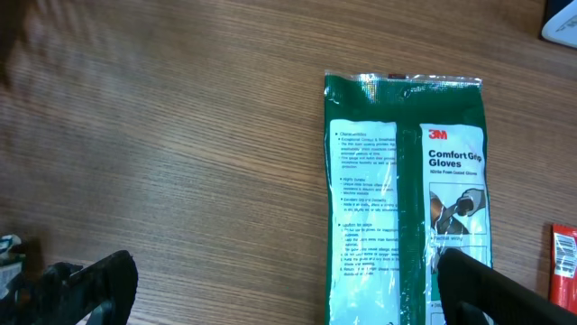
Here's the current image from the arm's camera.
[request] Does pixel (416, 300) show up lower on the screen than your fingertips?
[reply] yes
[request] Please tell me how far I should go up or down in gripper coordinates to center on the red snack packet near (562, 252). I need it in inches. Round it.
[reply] down: 4in
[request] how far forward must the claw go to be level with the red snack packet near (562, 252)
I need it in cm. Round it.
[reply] 11cm
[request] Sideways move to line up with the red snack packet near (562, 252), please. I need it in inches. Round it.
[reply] right: 9in
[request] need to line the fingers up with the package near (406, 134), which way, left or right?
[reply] right
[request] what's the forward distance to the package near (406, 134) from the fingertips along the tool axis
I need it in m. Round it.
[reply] 0.15m
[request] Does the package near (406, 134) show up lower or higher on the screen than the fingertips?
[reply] higher
